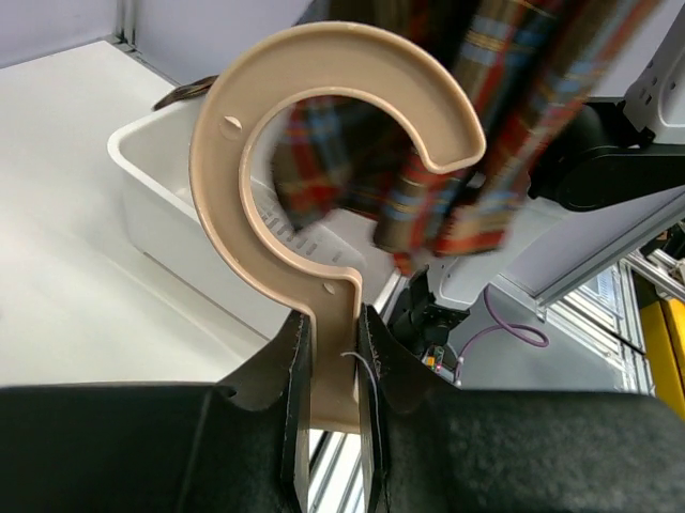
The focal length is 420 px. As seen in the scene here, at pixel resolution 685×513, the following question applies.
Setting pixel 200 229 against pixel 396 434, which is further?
pixel 200 229

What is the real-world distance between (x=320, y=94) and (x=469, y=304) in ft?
1.491

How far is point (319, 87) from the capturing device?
4.05 inches

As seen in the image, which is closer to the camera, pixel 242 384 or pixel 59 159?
pixel 242 384

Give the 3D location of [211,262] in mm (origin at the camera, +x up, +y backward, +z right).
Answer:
(-2, -474, -151)

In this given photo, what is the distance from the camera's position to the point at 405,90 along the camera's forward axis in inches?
3.95

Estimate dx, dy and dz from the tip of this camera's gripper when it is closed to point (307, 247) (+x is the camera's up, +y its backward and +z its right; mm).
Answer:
(40, -512, -56)

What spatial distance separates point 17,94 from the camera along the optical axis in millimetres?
634

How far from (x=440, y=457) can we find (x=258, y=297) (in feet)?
1.473

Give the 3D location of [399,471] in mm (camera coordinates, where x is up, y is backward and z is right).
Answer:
(-31, -60, 8)

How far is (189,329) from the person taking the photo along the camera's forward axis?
525 mm

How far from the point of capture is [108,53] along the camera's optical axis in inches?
30.63

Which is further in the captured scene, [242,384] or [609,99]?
[609,99]

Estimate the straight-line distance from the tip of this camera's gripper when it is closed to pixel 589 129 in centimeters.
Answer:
29.4

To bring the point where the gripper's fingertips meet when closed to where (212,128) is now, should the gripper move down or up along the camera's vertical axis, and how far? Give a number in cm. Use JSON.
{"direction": "up", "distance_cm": 5.4}

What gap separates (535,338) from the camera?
79.5cm

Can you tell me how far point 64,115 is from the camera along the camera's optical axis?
2.118 ft

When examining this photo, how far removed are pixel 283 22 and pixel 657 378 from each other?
2.090 meters

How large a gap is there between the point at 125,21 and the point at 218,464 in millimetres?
1028

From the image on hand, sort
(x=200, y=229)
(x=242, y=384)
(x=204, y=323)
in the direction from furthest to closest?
(x=204, y=323) → (x=200, y=229) → (x=242, y=384)

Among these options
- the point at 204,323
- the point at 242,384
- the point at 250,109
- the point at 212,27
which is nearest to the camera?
the point at 242,384

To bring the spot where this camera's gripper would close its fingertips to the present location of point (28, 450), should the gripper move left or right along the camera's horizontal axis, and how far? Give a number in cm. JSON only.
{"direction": "left", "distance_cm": 2.2}

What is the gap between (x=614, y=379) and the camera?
821mm

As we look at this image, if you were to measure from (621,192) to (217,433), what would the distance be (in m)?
0.411

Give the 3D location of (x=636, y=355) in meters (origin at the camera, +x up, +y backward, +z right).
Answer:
(-0.208, -0.904, 0.640)

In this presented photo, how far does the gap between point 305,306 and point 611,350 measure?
96.2 centimetres

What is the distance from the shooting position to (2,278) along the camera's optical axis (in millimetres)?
470
